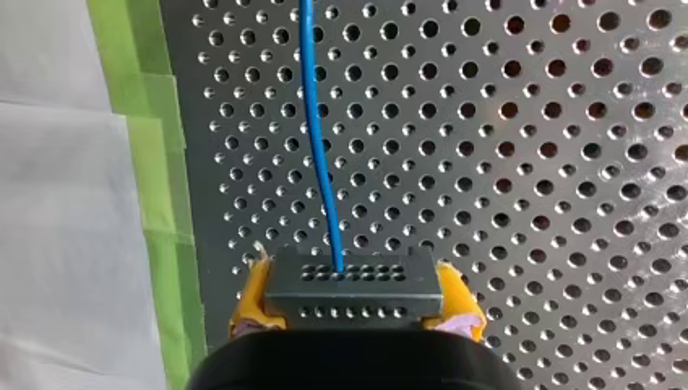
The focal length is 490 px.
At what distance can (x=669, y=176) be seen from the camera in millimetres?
237

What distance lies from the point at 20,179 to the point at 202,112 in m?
0.18

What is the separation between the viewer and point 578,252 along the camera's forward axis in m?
0.27

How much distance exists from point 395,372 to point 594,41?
0.21 metres

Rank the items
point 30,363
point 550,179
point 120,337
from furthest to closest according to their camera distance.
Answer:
point 30,363 > point 120,337 > point 550,179

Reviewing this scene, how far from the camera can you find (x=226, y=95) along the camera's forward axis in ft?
0.95

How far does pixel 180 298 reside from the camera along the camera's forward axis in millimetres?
361

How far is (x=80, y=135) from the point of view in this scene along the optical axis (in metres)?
0.33

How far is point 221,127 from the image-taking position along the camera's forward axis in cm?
29.8

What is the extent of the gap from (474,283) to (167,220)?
0.21 m

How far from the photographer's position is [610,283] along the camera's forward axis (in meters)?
0.27

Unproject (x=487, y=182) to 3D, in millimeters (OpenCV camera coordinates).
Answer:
(76, -14, 263)

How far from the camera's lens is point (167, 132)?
0.31 m

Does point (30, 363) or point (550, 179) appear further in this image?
point (30, 363)

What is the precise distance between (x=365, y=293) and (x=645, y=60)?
0.19m

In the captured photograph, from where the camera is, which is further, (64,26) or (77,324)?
(77,324)

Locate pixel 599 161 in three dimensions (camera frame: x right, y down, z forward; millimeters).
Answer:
(126, -23, 244)

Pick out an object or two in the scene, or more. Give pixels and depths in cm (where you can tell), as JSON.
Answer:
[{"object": "perforated table", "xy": [526, 163], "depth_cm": 25.7}, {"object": "blue cable", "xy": [320, 147]}, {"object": "connector", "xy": [354, 286], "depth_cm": 12.0}, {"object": "white sheet", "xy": [65, 202], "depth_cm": 36.5}]
